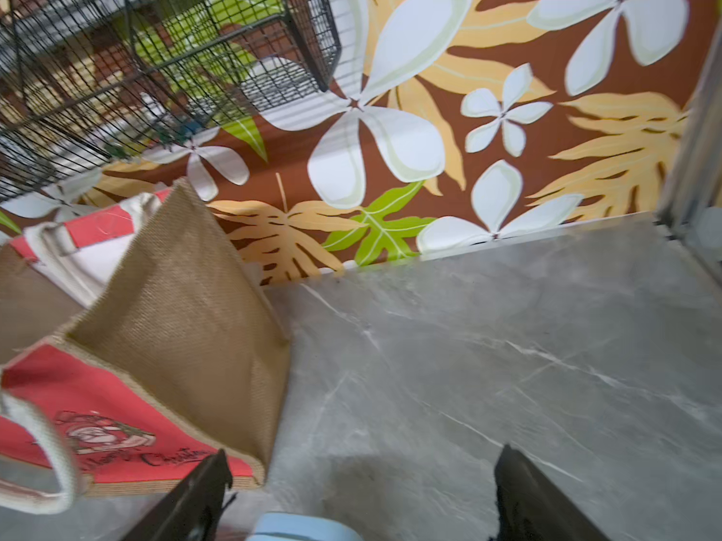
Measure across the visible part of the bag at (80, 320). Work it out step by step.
Actual span ≈ 30.7 cm
Edge pixels: (68, 223), (103, 495)
Span in the image = sqrt((103 - 68)^2 + (495 - 223)^2) = 274 px
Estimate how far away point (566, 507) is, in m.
0.066
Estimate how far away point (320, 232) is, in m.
0.528
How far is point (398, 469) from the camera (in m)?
0.314
